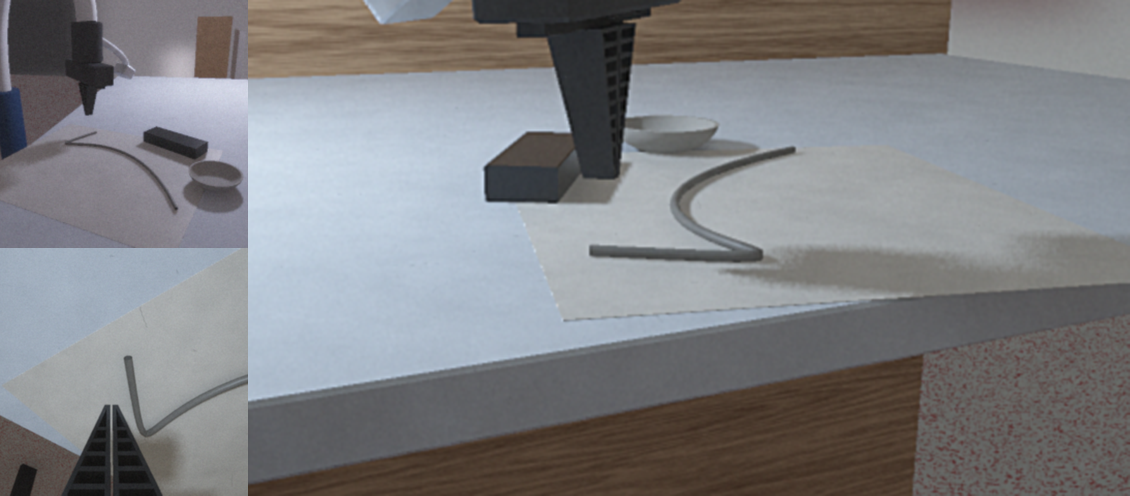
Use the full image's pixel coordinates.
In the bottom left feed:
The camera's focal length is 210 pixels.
Measured from the camera, the spot at (137, 341) is 13.1 cm away.
The Euclidean distance from the spot at (137, 341) to the spot at (158, 370) measures 2.8 cm.
The distance between the lens and the spot at (13, 285) is 10.6 cm.
Seen from the camera, the spot at (26, 491) lies at a depth of 161.5 cm.
The spot at (158, 370) sits 14.5 cm from the camera.
